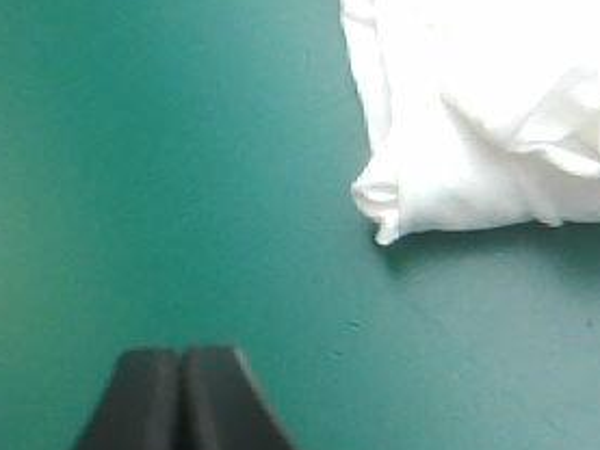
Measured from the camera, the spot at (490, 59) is 45.0 cm away.
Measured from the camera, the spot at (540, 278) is 43.9 cm away.
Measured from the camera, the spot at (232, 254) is 46.8 cm away.
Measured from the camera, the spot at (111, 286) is 47.5 cm away.
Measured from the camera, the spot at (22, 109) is 51.7 cm away.
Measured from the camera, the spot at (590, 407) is 41.9 cm away.
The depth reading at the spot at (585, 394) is 42.1 cm.
